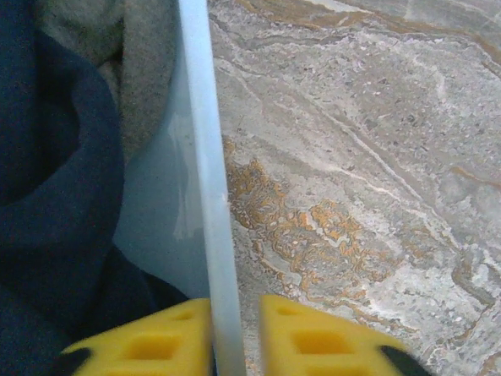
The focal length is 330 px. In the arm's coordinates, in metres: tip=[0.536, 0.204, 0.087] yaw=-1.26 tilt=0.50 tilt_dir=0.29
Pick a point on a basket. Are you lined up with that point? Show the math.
Basket: at (199, 135)
Going straight down, the gripper lands at: (235, 312)
Offset right in the picture ≈ -0.007 m
Offset up in the picture ≈ 0.046 m
Picture right, in the arm's axes = (cos(yaw), sin(yaw)) = (cos(-1.26), sin(-1.26)) = (0.306, -0.952)
Picture up, in the arm's axes = (-sin(yaw), cos(yaw)) = (0.952, 0.306)
Move = offset right × picture right + offset up × picture up = -0.007 × (0.306, -0.952) + 0.046 × (0.952, 0.306) = (0.042, 0.021) m
Goal = tip + move = (0.536, 0.204) + (0.042, 0.021) = (0.578, 0.225) m
Length of the move = √(0.042² + 0.021²) = 0.047 m
Lined up (within 0.02 m)? 0.047 ≥ 0.02, so no
